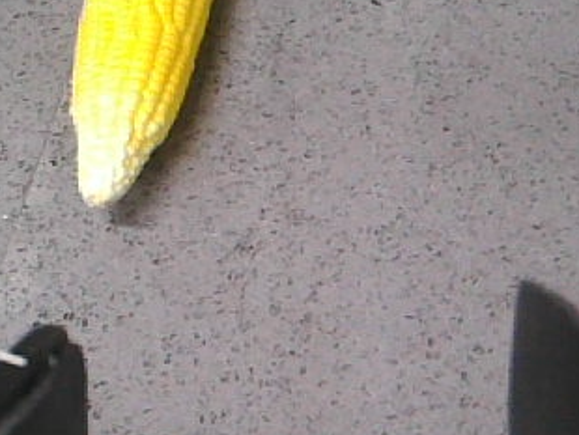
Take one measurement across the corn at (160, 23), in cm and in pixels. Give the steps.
True size ~ 4.6 cm
Endpoints: (84, 7), (203, 32)
Size in the image = sqrt((203 - 84)**2 + (32 - 7)**2) = 122 px
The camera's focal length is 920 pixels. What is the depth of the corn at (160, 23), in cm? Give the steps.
Distance = focal length * true size / size in the image = 920 * 4.6 / 122 = 34.7 cm
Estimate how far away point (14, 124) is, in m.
0.36
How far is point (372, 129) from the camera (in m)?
0.36
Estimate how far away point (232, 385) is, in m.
0.29
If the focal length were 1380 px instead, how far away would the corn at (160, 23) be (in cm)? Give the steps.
Distance = focal length * true size / size in the image = 1380 * 4.6 / 122 = 52.0 cm
